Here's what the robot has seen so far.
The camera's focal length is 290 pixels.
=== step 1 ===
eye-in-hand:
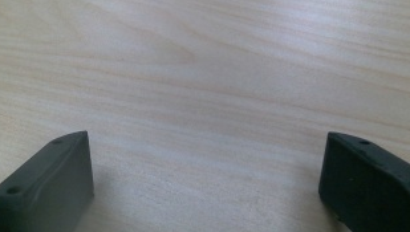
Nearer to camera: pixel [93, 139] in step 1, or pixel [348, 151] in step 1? pixel [348, 151] in step 1
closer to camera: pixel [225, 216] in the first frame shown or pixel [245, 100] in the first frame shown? pixel [225, 216] in the first frame shown
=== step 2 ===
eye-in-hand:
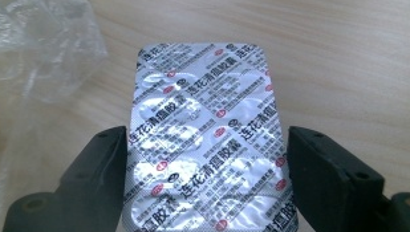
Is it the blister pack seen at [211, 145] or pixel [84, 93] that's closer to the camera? blister pack seen at [211, 145]
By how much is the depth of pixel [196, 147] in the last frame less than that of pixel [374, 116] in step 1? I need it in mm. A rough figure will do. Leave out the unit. 38
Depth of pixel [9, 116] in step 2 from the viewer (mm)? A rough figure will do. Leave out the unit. 138
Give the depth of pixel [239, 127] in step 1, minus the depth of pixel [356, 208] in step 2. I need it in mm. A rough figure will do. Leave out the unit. 51
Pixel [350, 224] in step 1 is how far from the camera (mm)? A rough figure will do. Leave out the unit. 80
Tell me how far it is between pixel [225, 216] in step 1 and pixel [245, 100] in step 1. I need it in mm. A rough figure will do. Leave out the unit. 50
